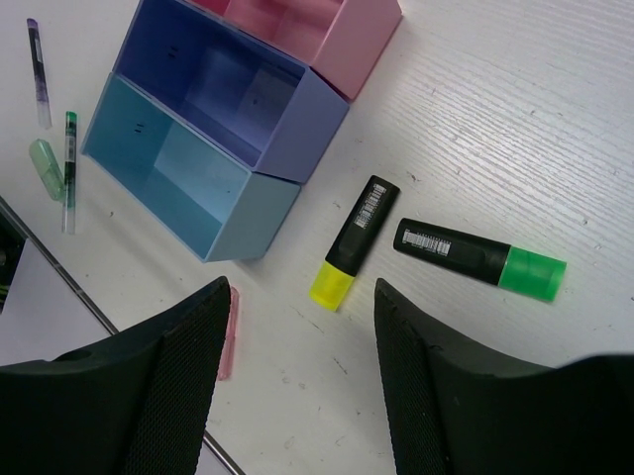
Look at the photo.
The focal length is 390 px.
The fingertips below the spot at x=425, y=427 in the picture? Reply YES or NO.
NO
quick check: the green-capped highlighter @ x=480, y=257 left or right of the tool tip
right
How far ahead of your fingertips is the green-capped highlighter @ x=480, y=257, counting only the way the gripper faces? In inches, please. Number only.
2.6
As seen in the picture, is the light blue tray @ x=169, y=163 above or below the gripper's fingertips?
above
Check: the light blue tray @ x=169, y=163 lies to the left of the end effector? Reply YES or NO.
YES
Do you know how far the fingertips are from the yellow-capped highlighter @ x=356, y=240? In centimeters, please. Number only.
13.9
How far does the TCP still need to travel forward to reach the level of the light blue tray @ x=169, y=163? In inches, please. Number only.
8.6
